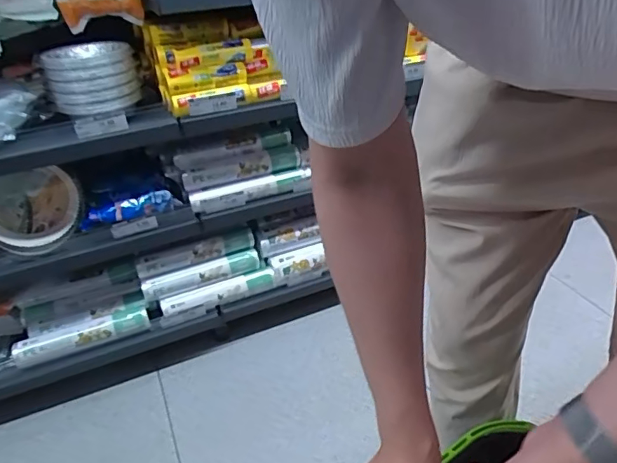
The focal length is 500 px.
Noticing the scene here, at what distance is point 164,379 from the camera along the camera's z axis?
1.355 m

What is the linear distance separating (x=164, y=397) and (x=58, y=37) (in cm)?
93.2

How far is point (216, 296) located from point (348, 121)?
1081mm

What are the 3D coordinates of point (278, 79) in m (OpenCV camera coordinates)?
(-0.072, -0.369, 1.207)

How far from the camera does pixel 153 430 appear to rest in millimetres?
1205

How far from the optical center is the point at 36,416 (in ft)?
4.040

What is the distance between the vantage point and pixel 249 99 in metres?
1.174

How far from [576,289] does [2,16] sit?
1.537 metres

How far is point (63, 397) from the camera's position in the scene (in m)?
1.249

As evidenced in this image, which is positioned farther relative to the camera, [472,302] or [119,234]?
[119,234]

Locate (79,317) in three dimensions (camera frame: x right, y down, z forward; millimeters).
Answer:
(-590, 220, 1293)

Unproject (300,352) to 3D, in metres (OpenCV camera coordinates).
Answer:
(-0.022, 0.322, 1.329)

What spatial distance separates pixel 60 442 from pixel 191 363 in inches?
13.96

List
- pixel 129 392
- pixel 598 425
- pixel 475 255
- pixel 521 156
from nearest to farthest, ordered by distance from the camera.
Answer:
pixel 598 425 → pixel 521 156 → pixel 475 255 → pixel 129 392

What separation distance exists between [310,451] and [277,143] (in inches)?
29.54

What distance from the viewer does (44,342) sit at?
1235mm

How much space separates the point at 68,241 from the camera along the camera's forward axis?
114.7cm

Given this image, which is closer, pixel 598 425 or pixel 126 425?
pixel 598 425

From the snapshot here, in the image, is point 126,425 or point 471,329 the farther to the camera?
point 126,425

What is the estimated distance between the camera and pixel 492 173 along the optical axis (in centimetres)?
52.9

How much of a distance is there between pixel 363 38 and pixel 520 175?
1.009 ft

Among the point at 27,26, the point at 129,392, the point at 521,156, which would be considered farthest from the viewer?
the point at 129,392

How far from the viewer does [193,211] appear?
49.42 inches
